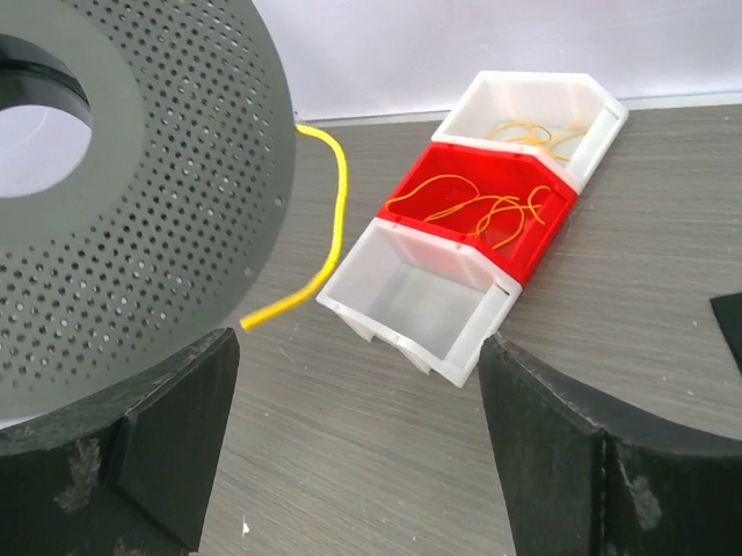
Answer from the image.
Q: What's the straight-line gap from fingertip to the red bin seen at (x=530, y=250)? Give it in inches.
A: Something like 15.7 inches.
